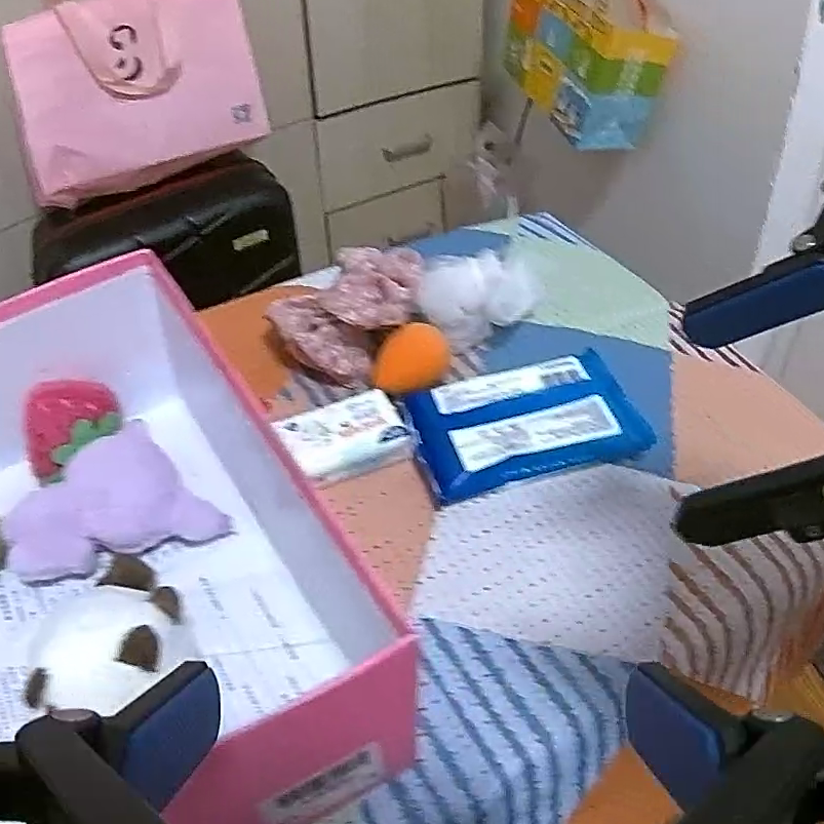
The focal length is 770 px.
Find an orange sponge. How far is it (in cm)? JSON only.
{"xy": [413, 355], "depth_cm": 44.4}
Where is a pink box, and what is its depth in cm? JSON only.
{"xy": [305, 519], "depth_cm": 29.2}
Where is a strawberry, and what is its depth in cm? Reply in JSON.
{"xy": [69, 417], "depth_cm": 39.3}
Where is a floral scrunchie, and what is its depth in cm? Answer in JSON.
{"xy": [346, 304], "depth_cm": 44.7}
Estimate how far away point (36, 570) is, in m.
0.352
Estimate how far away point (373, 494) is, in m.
0.415
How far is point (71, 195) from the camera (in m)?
0.858
